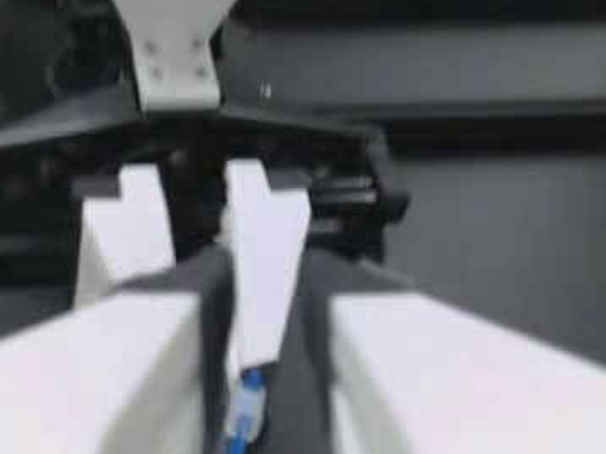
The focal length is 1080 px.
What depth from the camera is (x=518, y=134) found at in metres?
0.638

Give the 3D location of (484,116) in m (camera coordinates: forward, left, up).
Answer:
(0.630, -0.105, 0.064)

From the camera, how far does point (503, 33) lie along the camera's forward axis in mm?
737

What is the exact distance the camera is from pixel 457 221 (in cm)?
57.4

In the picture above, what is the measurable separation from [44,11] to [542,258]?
0.284 meters

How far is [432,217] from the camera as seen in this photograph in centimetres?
57.4

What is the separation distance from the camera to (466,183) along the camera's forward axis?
600 millimetres

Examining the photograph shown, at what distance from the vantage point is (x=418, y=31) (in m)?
0.733

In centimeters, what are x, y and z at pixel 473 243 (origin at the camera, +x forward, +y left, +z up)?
(56.0, -8.7, -0.8)

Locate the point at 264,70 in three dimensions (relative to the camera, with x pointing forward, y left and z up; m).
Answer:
(0.686, 0.024, 0.100)

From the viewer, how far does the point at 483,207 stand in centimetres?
58.4

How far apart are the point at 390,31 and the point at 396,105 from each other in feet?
0.373

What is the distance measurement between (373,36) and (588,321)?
280 mm

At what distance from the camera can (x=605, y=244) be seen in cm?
56.7

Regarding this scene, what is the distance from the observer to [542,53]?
719 mm
